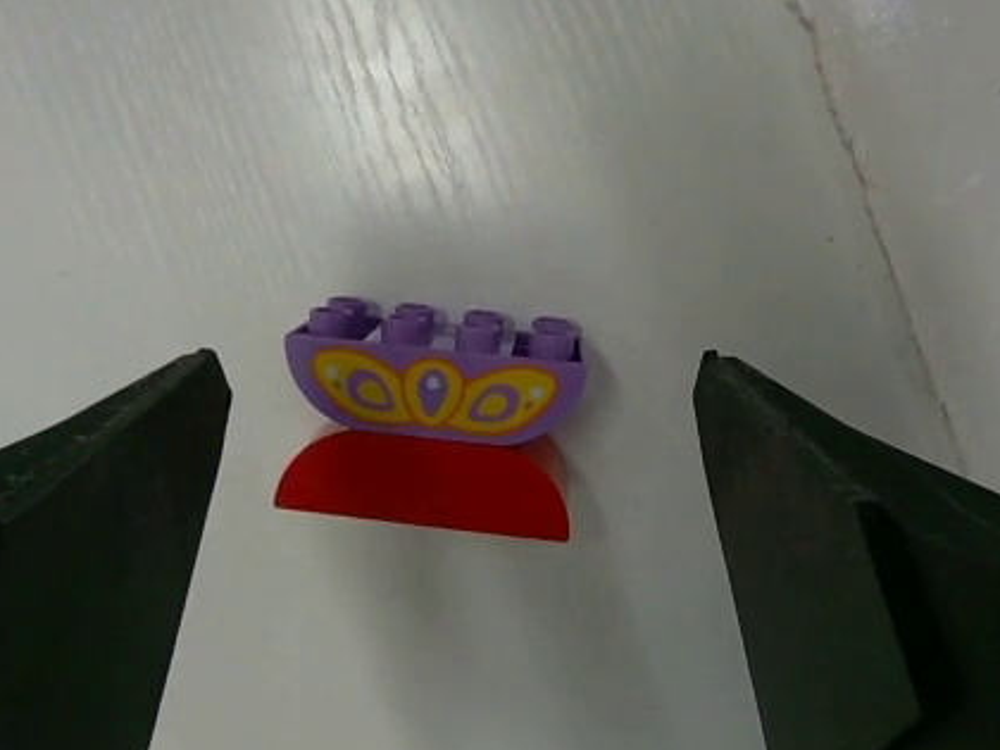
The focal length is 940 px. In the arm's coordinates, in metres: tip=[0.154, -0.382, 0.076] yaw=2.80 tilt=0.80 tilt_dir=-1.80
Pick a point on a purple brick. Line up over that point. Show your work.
Purple brick: at (434, 377)
Going straight down, the gripper lands at: (493, 332)
Gap right in the picture ≈ -0.012 m
Gap up in the picture ≈ -0.009 m
Picture right, in the arm's axes = (cos(yaw), sin(yaw)) = (cos(2.80), sin(2.80)) = (-0.942, 0.335)
Picture up, in the arm's axes = (-sin(yaw), cos(yaw)) = (-0.335, -0.942)
Move = gap right * picture right + gap up * picture up = -0.012 * (-0.942, 0.335) + (-0.009) * (-0.335, -0.942) = (0.014, 0.004) m
Target = tip + move = (0.154, -0.382) + (0.014, 0.004) = (0.168, -0.378) m
Distance to move = sqrt(0.014^2 + 0.004^2) = 0.015 m
Lined up before the move (within 0.02 m)? 0.015 < 0.02, so yes
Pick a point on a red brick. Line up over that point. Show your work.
Red brick: at (420, 489)
Going straight down, the gripper lands at: (493, 332)
Gap right in the picture ≈ -0.016 m
Gap up in the picture ≈ -0.035 m
Picture right, in the arm's axes = (cos(yaw), sin(yaw)) = (cos(2.80), sin(2.80)) = (-0.942, 0.335)
Picture up, in the arm's axes = (-sin(yaw), cos(yaw)) = (-0.335, -0.942)
Move = gap right * picture right + gap up * picture up = -0.016 * (-0.942, 0.335) + (-0.035) * (-0.335, -0.942) = (0.027, 0.028) m
Target = tip + move = (0.154, -0.382) + (0.027, 0.028) = (0.181, -0.354) m
Distance to move = sqrt(0.027^2 + 0.028^2) = 0.039 m
Lined up before the move (within 0.02 m)? 0.039 >= 0.02, so no
